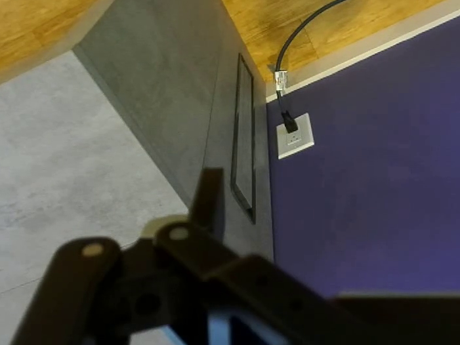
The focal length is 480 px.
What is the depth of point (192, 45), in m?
0.76
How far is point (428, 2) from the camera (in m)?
1.17
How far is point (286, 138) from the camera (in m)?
1.01
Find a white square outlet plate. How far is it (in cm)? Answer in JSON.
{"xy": [292, 142], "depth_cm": 98.9}
